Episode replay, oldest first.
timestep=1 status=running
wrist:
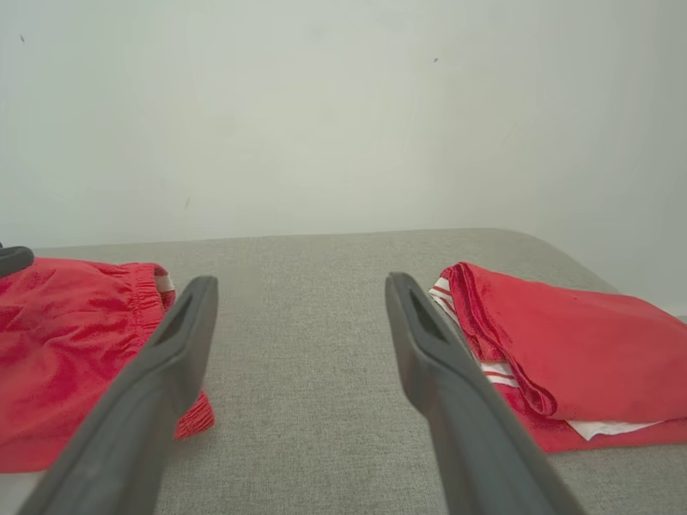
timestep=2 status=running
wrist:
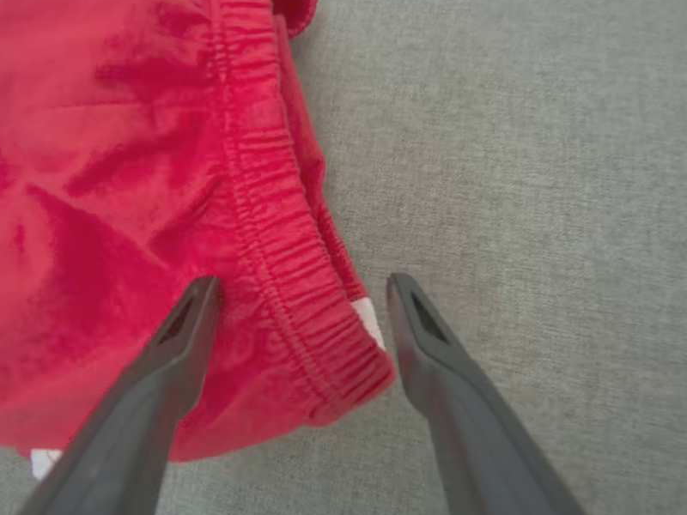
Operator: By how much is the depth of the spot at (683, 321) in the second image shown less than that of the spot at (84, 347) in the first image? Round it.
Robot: 8 centimeters
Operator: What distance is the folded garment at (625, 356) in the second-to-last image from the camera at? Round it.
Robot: 29 centimeters
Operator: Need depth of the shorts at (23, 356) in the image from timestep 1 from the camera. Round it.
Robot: 22 centimeters
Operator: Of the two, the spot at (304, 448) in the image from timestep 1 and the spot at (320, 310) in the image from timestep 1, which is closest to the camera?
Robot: the spot at (304, 448) in the image from timestep 1
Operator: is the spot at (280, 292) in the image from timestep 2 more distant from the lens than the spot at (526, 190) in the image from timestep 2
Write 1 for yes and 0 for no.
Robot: 0
